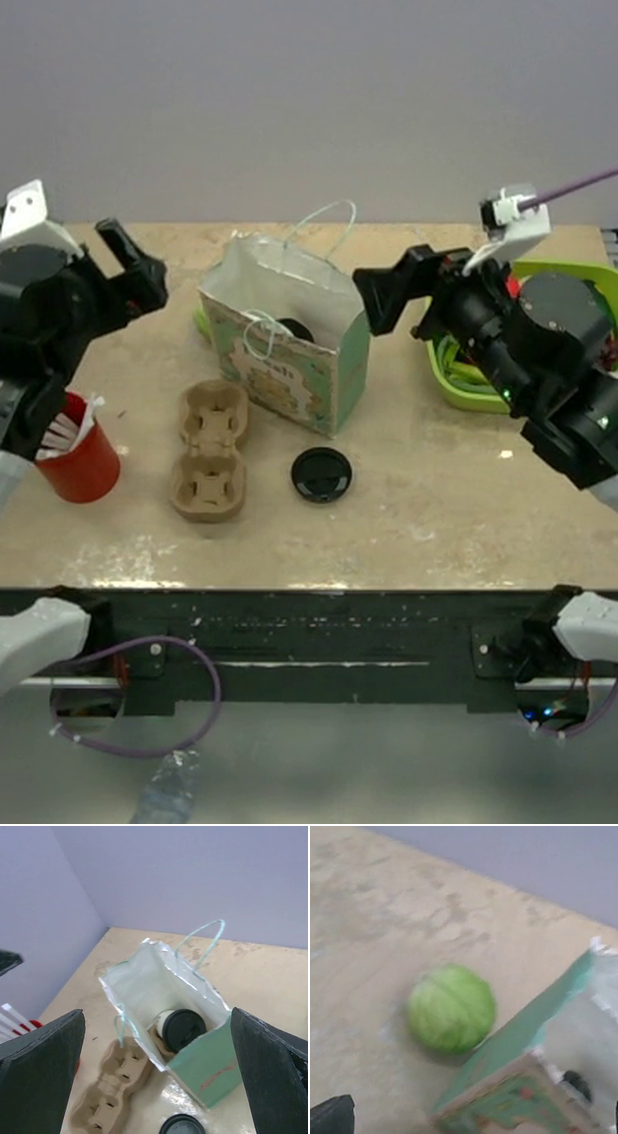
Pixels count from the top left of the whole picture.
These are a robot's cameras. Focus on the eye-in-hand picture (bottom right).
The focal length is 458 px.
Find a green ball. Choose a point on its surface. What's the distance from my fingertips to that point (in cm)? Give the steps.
Where the fingertips would meet: at (483, 1109), depth: about 14.8 cm
Green ball: at (449, 1010), depth: about 47.2 cm
Forward = object depth - fingertip depth = 47.2 - 14.8 = 32.4 cm
Right of the fingertips: about -5.2 cm
Down from the fingertips: about -4.8 cm
Distance = sqrt(forward^2 + right^2 + down^2) = sqrt(32.4^2 + (-5.2)^2 + (-4.8)^2) = 33.2 cm
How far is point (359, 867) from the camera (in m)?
0.583
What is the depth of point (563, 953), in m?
0.679
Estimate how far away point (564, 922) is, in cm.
70.3
